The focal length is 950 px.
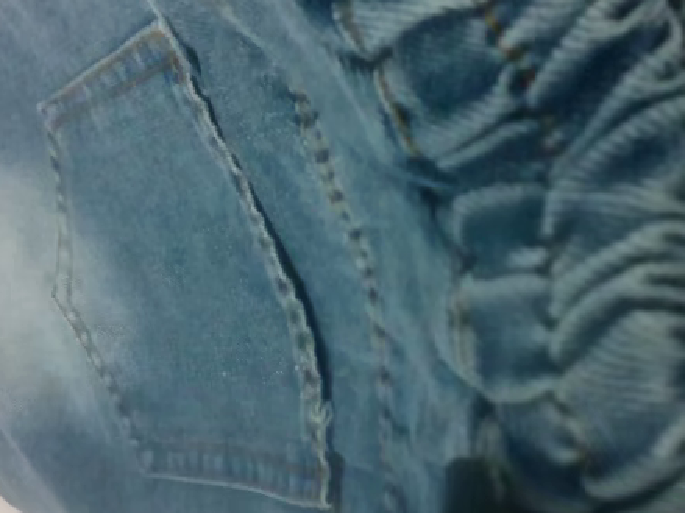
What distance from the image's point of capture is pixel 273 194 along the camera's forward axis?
0.223 m

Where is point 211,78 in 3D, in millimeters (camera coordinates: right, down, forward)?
(-31, -42, 227)

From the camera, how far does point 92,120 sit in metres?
0.283

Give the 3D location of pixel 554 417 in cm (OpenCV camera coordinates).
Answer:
(2.8, 2.1, 12.2)

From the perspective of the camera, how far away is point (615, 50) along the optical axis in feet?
0.392

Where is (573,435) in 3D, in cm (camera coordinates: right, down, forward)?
(2.9, 2.3, 12.0)

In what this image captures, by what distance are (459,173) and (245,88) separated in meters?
0.091

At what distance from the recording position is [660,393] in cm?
11.7

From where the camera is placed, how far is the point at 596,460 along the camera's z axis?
0.385 ft

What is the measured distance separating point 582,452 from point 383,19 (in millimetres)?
65

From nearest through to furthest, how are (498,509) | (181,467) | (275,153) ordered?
(498,509) < (275,153) < (181,467)

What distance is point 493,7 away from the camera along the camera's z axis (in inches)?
4.88

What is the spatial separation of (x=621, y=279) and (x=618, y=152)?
0.054ft

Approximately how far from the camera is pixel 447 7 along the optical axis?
12.8 centimetres

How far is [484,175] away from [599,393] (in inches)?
1.38

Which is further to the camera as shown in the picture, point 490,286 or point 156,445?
point 156,445

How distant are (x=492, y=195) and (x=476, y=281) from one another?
0.041 ft

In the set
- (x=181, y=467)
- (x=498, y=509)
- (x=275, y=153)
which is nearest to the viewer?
(x=498, y=509)

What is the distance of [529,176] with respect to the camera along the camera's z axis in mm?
130

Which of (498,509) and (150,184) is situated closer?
(498,509)

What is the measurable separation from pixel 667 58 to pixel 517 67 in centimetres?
1.9

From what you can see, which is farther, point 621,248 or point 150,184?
point 150,184

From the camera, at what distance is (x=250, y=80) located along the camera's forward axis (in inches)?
8.36
